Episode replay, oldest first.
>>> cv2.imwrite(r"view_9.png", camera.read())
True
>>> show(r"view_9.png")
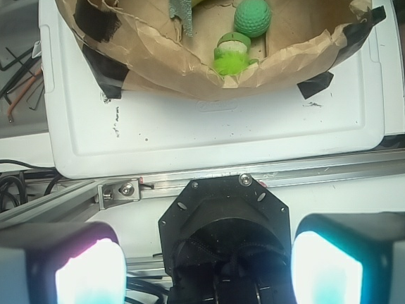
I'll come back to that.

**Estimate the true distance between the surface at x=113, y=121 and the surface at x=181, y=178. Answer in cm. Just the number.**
11

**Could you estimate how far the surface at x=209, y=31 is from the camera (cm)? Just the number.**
28

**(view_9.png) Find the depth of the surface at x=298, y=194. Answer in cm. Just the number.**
30

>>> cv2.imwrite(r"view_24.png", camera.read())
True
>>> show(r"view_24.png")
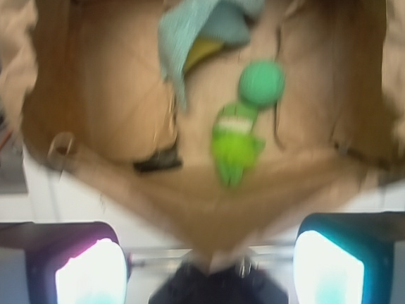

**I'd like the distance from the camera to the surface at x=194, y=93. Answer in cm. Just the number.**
26

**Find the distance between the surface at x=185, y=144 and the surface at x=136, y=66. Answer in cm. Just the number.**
10

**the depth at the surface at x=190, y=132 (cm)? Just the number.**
26

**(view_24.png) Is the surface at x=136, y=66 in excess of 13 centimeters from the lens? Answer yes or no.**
Yes.

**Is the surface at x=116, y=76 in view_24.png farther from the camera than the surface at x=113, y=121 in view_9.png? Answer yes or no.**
No.

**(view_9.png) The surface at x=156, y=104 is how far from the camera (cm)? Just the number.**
30

